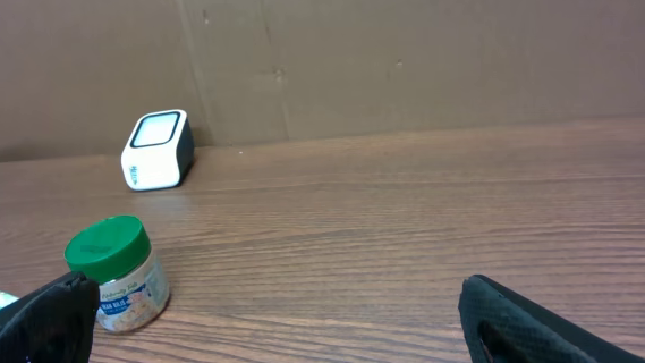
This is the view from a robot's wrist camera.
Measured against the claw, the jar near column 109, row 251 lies left.
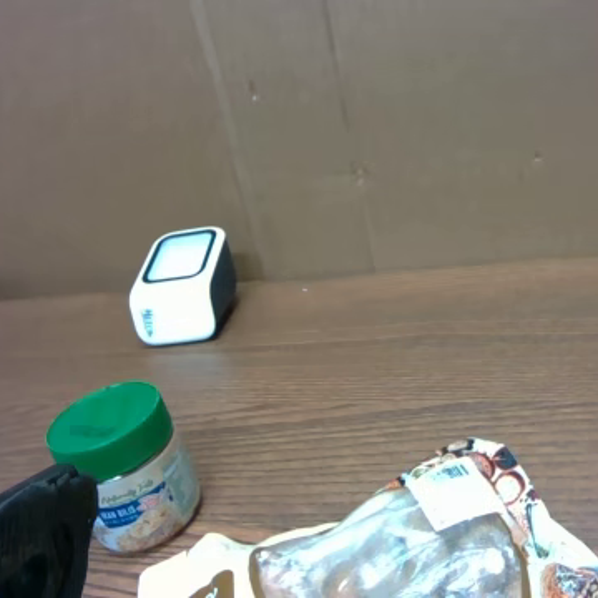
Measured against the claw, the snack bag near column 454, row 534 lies right.
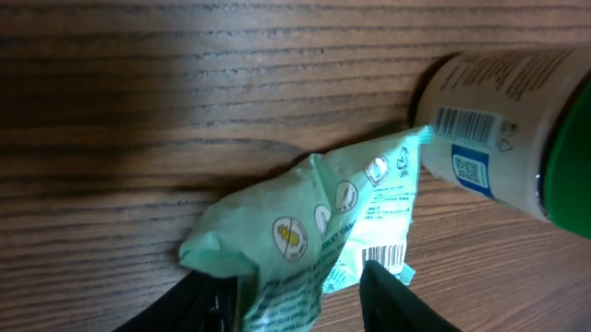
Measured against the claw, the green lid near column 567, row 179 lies right.
